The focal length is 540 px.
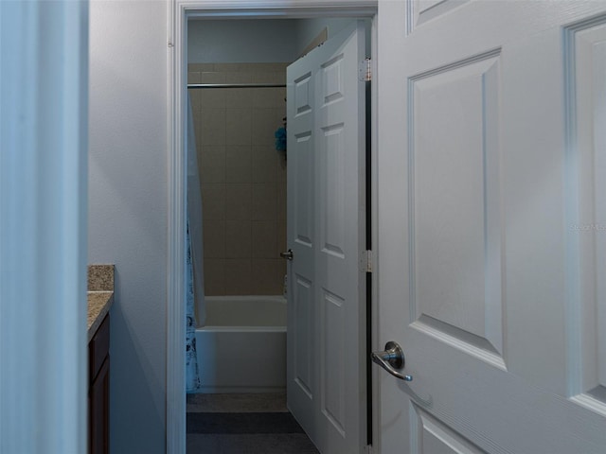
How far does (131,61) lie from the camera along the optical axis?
2037 millimetres

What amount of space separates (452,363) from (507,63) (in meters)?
0.55

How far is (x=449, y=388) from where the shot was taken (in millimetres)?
1024

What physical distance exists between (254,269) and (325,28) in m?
1.97

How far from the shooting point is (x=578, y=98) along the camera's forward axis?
749 mm

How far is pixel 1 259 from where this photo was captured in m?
0.36

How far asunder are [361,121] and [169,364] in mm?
1217

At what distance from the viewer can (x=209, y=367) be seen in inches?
136

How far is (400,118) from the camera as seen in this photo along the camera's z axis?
1.18 meters

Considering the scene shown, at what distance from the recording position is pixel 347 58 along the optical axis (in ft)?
7.50

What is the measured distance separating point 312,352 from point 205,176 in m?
2.04

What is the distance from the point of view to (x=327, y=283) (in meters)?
2.52

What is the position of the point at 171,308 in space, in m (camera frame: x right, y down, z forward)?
(-0.50, 0.31, 2.06)

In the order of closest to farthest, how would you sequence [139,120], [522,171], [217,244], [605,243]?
[605,243], [522,171], [139,120], [217,244]

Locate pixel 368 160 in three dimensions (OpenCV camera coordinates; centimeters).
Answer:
(27, -28, 225)

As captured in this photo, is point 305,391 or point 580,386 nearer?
point 580,386

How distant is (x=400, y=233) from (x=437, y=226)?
0.14 m

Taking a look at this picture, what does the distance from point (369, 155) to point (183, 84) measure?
2.63 ft

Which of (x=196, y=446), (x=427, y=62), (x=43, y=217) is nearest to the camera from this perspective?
(x=43, y=217)

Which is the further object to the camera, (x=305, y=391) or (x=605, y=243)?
(x=305, y=391)

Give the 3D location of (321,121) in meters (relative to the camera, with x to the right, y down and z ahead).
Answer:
(0.09, -0.50, 2.57)

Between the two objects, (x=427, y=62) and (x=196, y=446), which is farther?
(x=196, y=446)

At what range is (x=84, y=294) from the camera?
0.41 meters
